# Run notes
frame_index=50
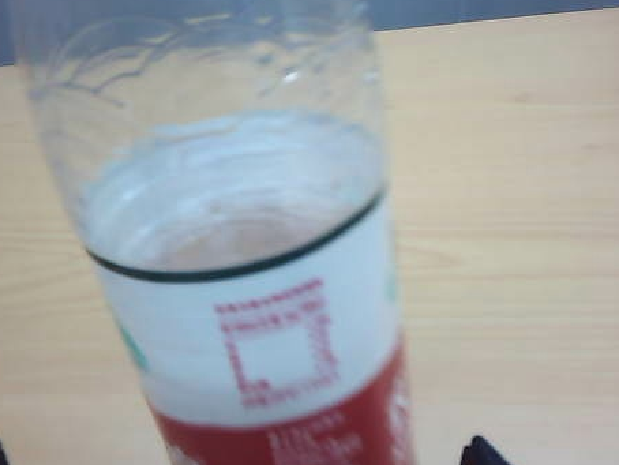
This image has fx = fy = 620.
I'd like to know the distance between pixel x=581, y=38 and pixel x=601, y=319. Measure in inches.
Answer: approx. 13.4 inches
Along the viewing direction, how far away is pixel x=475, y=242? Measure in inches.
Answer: approx. 12.2 inches
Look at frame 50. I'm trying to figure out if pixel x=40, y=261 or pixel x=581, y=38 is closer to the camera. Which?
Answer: pixel x=40, y=261
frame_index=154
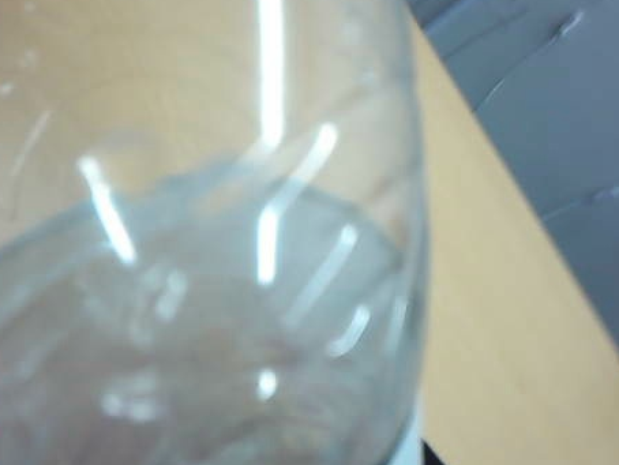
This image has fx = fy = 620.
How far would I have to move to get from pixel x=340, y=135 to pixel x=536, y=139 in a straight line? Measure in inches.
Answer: approx. 54.2 inches
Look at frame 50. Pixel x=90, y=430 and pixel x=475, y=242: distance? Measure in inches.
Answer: approx. 7.6 inches
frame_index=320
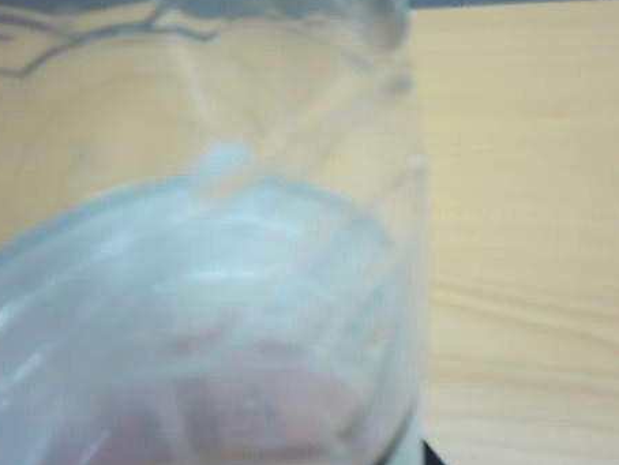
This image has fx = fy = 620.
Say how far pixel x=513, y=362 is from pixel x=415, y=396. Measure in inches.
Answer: approx. 1.5 inches
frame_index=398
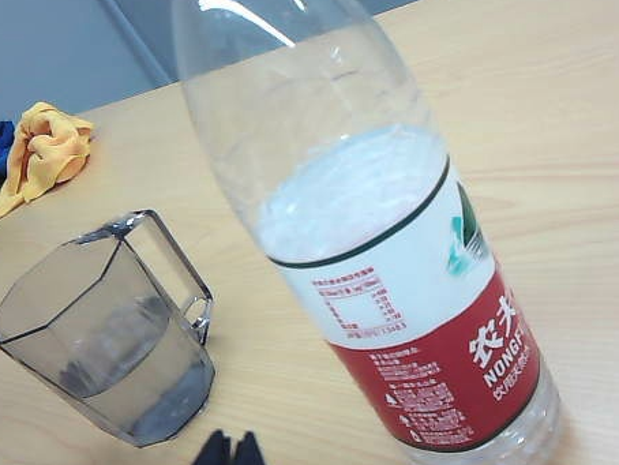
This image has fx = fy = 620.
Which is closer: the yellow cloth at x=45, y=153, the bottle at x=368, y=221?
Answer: the bottle
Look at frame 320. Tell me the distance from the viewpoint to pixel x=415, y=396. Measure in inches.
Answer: approx. 9.0 inches
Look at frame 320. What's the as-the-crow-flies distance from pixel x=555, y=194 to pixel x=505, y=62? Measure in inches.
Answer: approx. 6.3 inches
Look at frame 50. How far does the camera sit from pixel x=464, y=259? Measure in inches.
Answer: approx. 11.8 inches
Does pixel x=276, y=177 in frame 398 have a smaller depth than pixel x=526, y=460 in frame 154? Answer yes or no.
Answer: yes
